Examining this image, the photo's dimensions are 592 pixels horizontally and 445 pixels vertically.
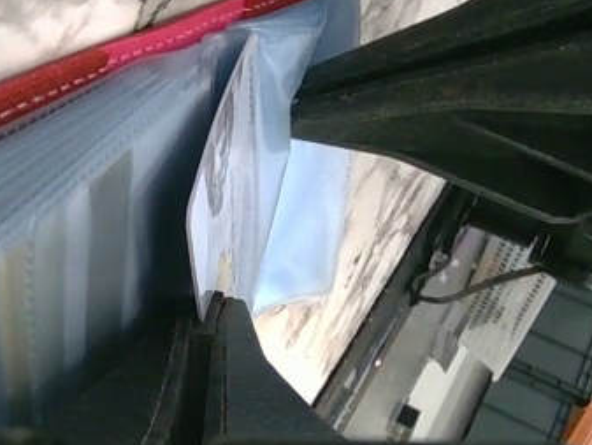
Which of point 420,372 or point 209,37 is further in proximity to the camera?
point 420,372

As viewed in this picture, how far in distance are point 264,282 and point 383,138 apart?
55 millimetres

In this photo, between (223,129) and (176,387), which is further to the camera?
(223,129)

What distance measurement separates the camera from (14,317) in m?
0.083

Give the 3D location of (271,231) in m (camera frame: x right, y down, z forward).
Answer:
(-0.007, 0.002, 0.188)

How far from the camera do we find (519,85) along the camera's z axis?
14.0cm

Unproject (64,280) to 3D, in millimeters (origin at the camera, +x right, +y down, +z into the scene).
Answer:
(-32, 8, 93)

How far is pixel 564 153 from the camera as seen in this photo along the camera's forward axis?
16.1 cm

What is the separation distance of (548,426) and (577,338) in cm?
37.9

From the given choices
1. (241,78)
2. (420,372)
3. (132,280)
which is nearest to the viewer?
(132,280)

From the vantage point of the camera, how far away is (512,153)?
0.179 metres

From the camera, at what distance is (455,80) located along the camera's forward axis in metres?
0.146

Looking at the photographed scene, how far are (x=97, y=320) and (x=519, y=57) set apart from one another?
0.096 meters

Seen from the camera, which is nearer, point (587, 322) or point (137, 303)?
point (137, 303)

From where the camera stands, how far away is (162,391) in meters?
0.090

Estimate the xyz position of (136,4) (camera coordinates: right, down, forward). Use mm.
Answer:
(-26, -36, 111)

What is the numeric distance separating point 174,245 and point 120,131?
0.033 m

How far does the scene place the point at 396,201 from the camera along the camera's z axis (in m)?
0.378

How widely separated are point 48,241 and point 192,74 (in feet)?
0.155

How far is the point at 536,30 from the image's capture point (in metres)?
0.142

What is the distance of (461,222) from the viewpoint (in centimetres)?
58.6

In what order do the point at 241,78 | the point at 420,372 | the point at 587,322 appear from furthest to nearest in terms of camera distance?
the point at 587,322
the point at 420,372
the point at 241,78
